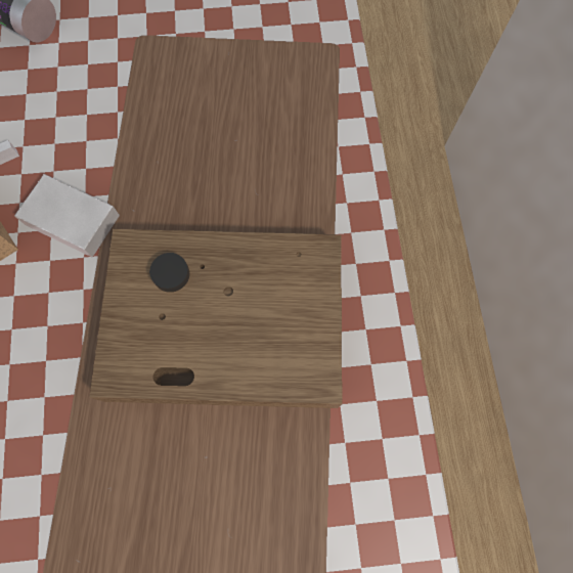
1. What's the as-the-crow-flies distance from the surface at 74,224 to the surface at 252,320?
18.4 cm
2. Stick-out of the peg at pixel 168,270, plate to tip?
1.0 cm
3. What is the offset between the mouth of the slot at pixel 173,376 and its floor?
2.7 cm
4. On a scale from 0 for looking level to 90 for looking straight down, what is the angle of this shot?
72°
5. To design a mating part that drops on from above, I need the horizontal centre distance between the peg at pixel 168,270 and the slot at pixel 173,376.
8.4 cm
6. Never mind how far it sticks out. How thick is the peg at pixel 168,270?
3.1 cm
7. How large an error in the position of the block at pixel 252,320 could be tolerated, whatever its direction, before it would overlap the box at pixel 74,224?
2.0 cm
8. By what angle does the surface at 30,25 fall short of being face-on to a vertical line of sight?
90°
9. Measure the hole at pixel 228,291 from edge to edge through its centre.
0.8 cm
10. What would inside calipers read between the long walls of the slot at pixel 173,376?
1.4 cm
